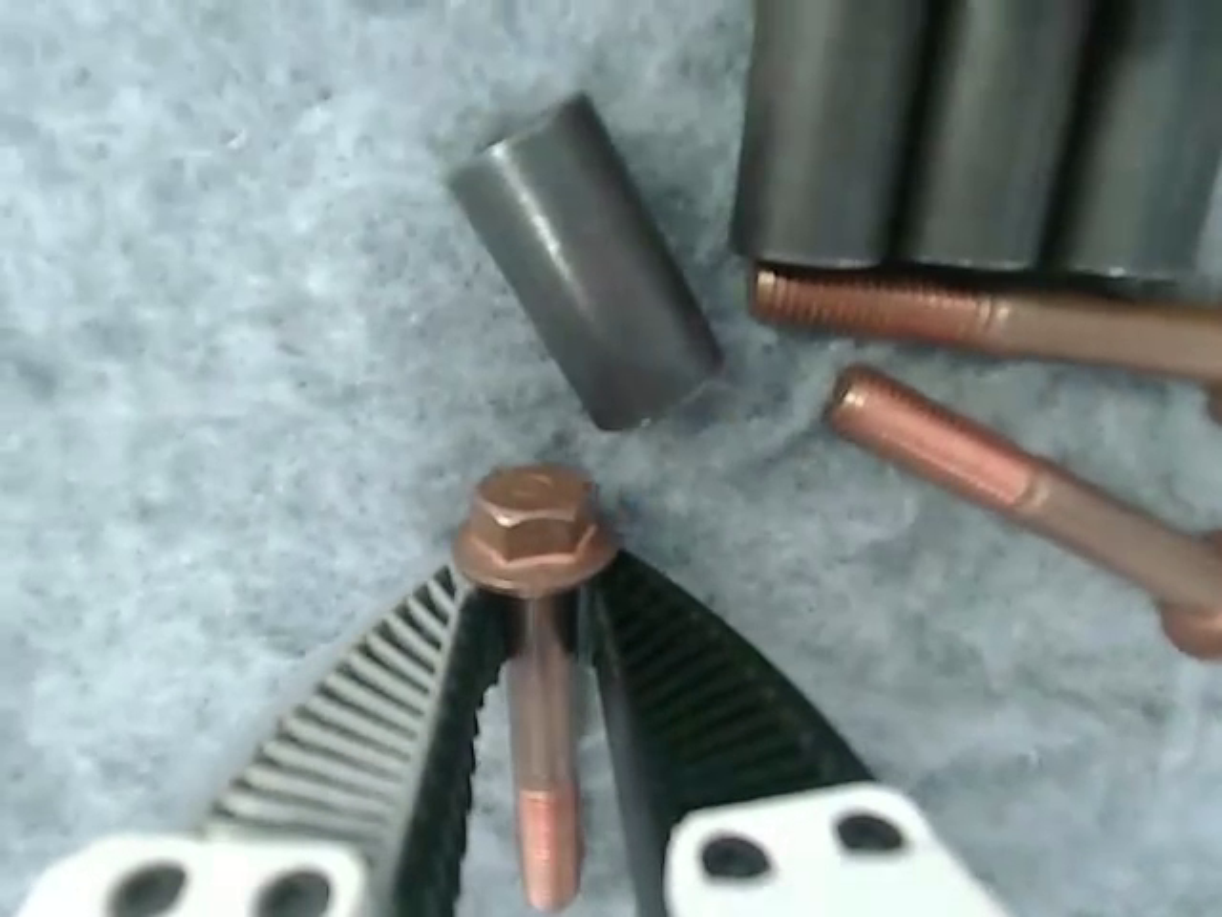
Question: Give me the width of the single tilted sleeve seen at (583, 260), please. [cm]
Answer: 1.7 cm

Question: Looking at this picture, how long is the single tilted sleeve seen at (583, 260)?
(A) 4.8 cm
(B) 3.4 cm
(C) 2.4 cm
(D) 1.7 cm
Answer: B

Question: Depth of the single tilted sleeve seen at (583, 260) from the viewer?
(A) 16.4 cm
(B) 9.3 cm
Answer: B

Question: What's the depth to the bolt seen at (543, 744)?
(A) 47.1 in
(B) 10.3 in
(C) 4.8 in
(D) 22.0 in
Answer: C

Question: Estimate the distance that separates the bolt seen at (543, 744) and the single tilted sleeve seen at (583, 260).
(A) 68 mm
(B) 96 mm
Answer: A

